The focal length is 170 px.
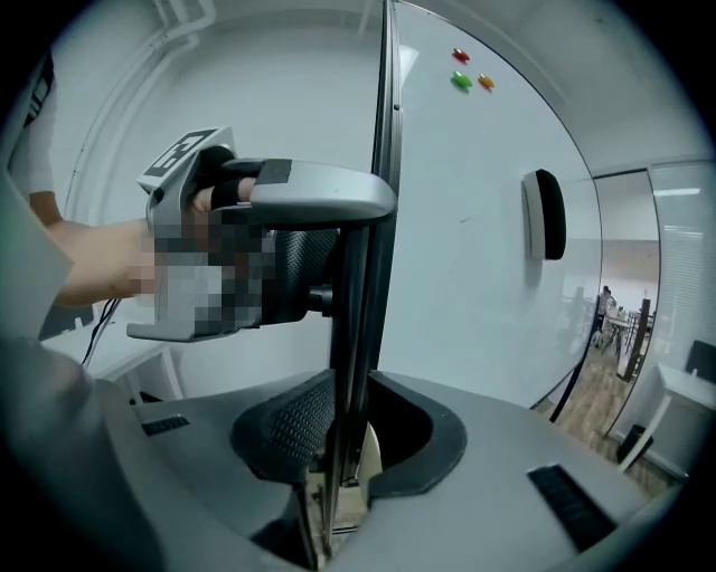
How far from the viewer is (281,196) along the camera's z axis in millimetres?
67

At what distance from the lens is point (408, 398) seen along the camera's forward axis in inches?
2.66

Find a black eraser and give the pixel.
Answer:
(545, 216)
